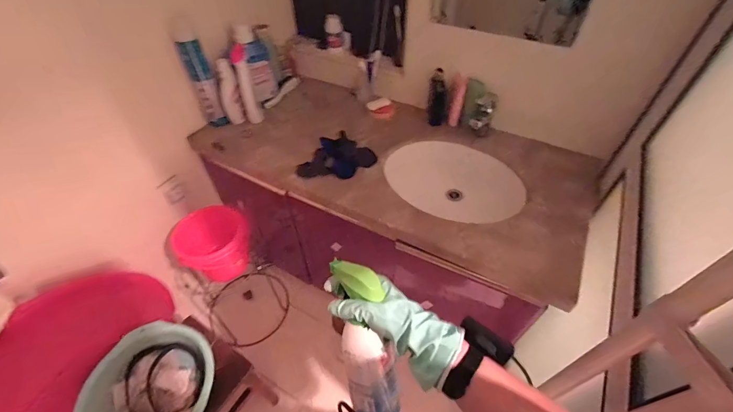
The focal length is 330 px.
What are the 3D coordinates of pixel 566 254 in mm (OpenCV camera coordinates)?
(492, 119, 818)

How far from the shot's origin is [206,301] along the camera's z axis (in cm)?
152.8

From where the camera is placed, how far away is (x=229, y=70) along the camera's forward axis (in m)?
1.120

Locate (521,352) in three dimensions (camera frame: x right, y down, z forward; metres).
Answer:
(0.411, 0.389, 0.880)

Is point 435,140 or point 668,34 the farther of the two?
point 435,140

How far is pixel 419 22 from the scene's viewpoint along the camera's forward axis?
44.74 inches

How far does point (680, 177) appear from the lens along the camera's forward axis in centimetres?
77.0

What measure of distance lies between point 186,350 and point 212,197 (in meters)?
0.615

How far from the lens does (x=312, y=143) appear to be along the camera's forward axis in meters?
1.217

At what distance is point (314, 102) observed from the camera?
1345 mm

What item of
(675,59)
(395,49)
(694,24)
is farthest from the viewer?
(395,49)

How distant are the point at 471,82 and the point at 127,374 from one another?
1319 mm

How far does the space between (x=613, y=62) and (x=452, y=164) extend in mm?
599

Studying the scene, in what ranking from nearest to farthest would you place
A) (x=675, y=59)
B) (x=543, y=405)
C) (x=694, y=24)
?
(x=543, y=405)
(x=694, y=24)
(x=675, y=59)

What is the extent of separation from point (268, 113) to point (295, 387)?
1.129m

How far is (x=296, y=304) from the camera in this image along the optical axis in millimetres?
1572

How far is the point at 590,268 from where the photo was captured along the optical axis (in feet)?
2.469

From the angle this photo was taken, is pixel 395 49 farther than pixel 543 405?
Yes

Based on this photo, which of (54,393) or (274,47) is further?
(274,47)

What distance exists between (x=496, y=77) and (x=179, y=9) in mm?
1413

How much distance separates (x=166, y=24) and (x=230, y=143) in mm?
413

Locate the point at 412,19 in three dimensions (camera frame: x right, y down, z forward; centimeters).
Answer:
(15.8, -63.8, 113.8)

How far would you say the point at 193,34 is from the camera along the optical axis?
107.8 cm
